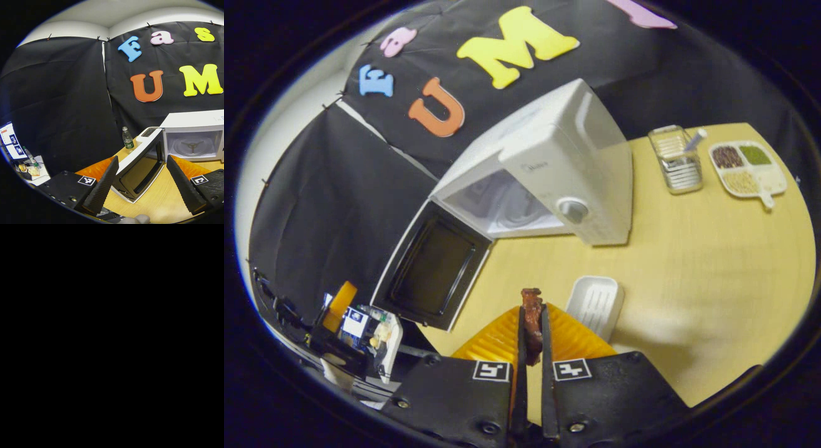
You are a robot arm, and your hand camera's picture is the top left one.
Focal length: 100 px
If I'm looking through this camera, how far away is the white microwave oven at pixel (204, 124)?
About 253 mm from the camera.
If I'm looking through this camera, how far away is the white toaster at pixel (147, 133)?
About 551 mm from the camera.
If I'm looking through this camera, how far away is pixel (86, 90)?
About 917 mm from the camera.
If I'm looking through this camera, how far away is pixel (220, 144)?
About 204 mm from the camera.
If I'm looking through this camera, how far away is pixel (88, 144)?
About 926 mm from the camera.
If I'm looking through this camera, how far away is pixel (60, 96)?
About 826 mm from the camera.
